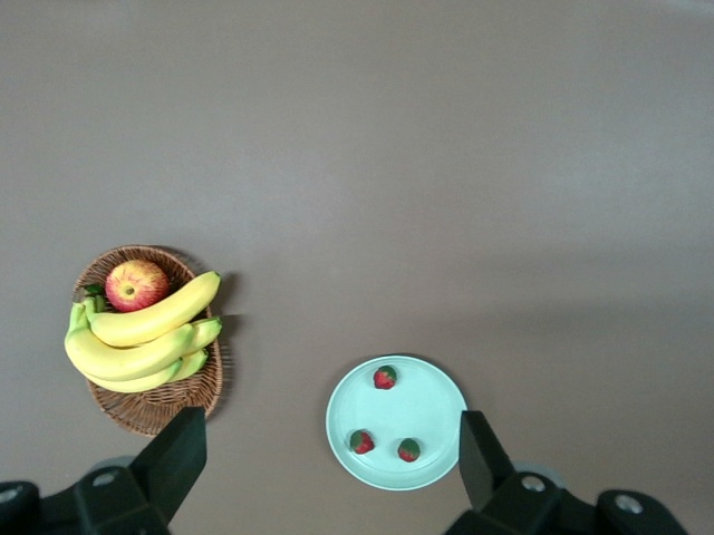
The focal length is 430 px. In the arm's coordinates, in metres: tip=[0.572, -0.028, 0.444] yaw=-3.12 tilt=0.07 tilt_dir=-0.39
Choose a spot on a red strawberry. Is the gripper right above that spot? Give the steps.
Red strawberry: pixel (385, 376)
Spot straight below the gripper: (374, 297)
Gap right in the image: about 0.014 m
Gap up in the image: about -0.108 m
Image right, in the arm's axes = (cos(yaw), sin(yaw)) = (cos(-3.12), sin(-3.12)) = (-1.000, -0.022)
Image up, in the arm's axes = (-sin(yaw), cos(yaw)) = (0.022, -1.000)
Move = gap right * image right + gap up * image up = 0.014 * (-1.000, -0.022) + (-0.108) * (0.022, -1.000) = (-0.016, 0.108) m
New position = tip + move = (0.572, -0.028) + (-0.016, 0.108) = (0.556, 0.080) m
Distance to move = sqrt((-0.016)^2 + 0.108^2) = 0.109 m
Lined up (within 0.02 m)? 0.109 >= 0.02, so no
